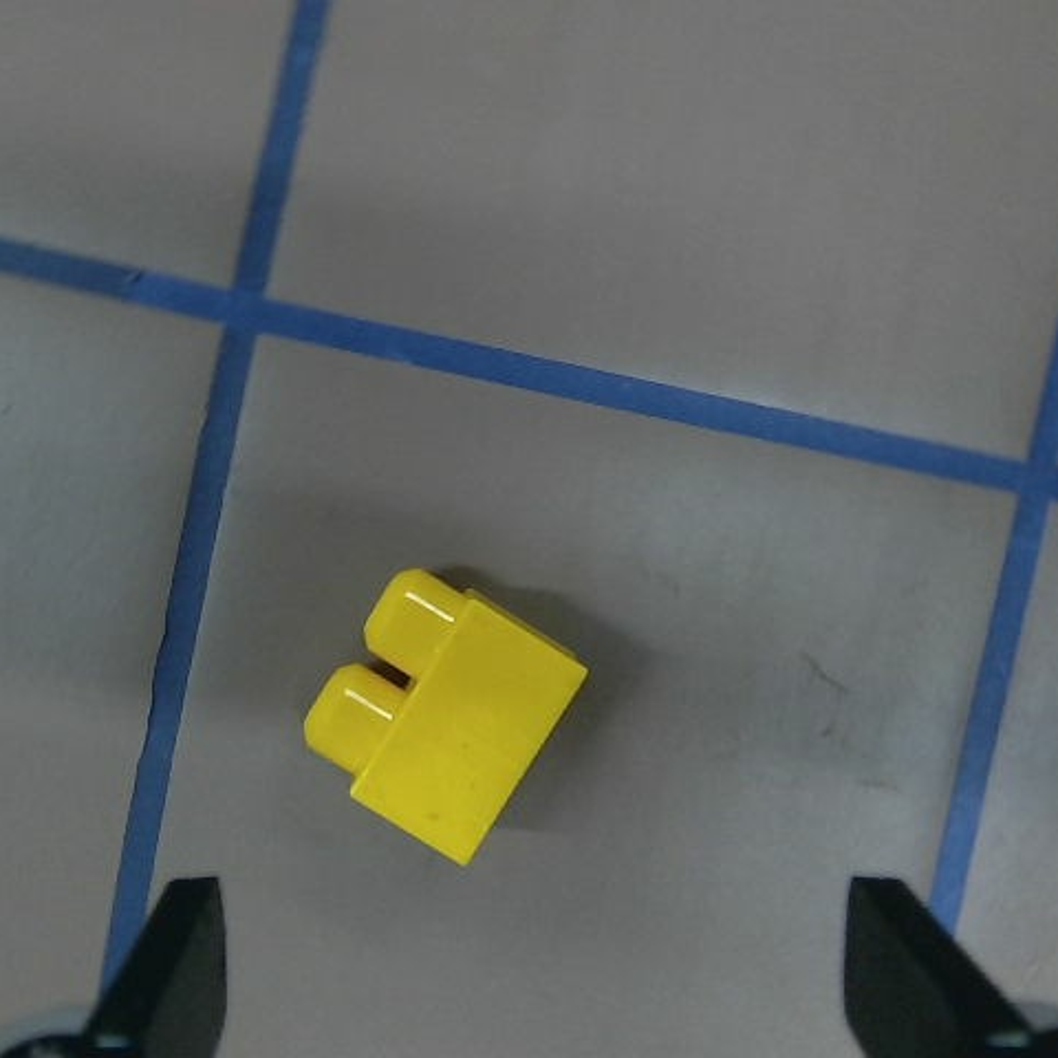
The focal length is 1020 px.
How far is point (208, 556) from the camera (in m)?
0.292
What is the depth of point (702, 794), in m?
0.299
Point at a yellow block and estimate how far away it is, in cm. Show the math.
Pixel: (435, 750)
Edges: (375, 809), (499, 611)
Apparent span = √((499 - 375)² + (809 - 611)²) = 234 px
Physical span ≈ 6.2 cm
Depth = focal length · physical span / apparent span = 1020 · 6.2 / 234 = 27.0 cm
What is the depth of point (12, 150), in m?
0.285
